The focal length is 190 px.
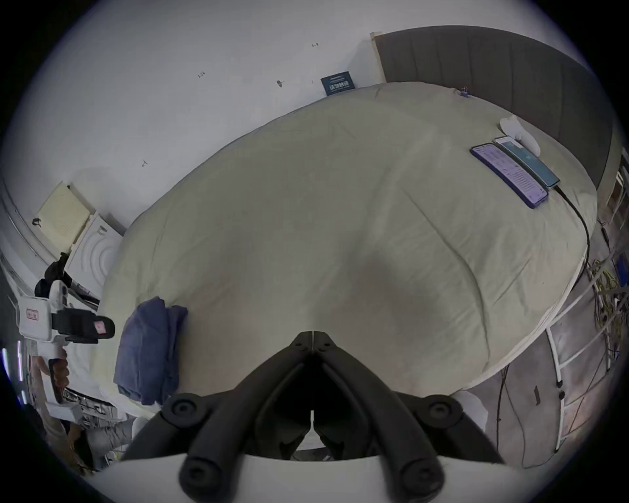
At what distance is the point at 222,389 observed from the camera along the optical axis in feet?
0.555

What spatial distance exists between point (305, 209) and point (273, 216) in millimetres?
57

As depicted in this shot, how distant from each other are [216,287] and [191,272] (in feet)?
0.301

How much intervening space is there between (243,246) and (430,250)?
263 millimetres

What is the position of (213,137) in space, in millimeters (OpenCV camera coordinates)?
(-587, -665, 840)

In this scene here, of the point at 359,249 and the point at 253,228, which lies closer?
the point at 359,249

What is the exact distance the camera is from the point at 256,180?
0.398m

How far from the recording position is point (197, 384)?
0.589 ft

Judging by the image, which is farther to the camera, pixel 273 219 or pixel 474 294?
pixel 273 219

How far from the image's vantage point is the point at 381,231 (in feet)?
0.704

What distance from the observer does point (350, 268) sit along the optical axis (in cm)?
20.3

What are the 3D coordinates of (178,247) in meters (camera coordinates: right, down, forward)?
(-0.329, -0.010, 0.372)

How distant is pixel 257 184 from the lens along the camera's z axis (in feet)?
1.263

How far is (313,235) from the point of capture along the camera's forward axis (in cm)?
24.8

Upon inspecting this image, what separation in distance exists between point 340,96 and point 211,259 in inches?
37.19

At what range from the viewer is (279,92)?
2.494ft

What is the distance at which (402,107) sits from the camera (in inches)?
15.33

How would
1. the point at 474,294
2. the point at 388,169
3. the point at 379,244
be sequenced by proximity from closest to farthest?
the point at 474,294 < the point at 379,244 < the point at 388,169

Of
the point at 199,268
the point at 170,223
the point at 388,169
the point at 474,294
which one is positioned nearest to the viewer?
the point at 474,294

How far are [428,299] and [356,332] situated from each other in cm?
7.7

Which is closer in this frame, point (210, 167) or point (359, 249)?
point (359, 249)

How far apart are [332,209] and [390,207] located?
83mm

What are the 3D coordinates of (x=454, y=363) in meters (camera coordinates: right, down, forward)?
(0.124, 0.099, 0.115)
